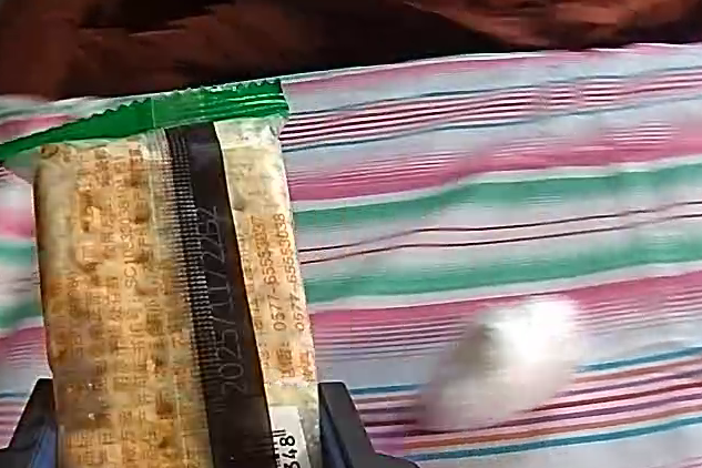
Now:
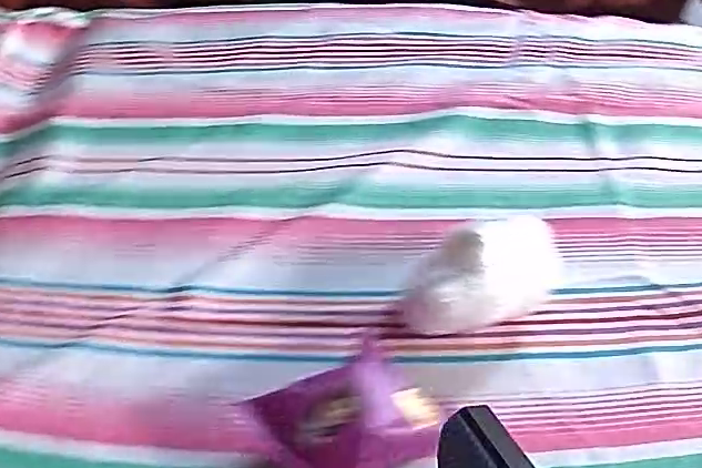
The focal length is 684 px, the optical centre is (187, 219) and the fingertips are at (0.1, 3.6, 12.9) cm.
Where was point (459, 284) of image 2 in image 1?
[483, 374]
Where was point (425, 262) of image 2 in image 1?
[449, 353]
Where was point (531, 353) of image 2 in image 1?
[561, 438]
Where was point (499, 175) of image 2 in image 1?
[526, 244]
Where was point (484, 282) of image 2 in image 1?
[509, 369]
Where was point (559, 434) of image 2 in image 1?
out of view
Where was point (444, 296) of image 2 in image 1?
[468, 388]
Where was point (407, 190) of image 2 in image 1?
[433, 271]
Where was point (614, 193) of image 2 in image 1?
[647, 250]
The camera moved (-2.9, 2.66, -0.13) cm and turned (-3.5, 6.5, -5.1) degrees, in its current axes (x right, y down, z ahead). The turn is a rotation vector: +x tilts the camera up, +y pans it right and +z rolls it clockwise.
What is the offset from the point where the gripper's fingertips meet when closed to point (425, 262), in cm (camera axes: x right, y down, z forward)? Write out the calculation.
Same point in image 1: (449, 353)
Lens distortion: noticeable, but triangulation still works here
Corrected for the turn = (449, 353) rotated by (3.5, -6.5, 5.1) degrees = (351, 325)
Parallax in x = 351 - 425 = -74 px
Pixels from centre = 351 - 187 = 164 px
Depth = (focal length · move right - pixels from centre · move ahead) / parallax = (684 · (-2.9) - 164 · (-0.13)) / (-74) = (-1983.6 - (-21.32)) / (-74) = -1962.28 / (-74) = 26.5 cm
Right of the camera ≈ 9.6 cm
Down from the camera ≈ 1.7 cm
From the fingertips = (right, down, depth) - fingertips = (9.6, 1.7, 26.5) - (0.1, 3.6, 12.9) = (9.5, -1.9, 13.6) cm
Is that point where the fingertips would close? no
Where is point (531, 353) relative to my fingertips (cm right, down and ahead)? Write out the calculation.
Same point in image 1: (561, 438)
Lens distortion: too large to triangulate
Depth by eye ≈ 23.8 cm
Right of the camera ≈ 13.4 cm
Down from the camera ≈ 5.2 cm
From the fingertips = (right, down, depth) - fingertips = (13.4, 5.2, 23.8) - (0.1, 3.6, 12.9) = (13.3, 1.6, 10.9) cm
Is that point where the fingertips would close? no
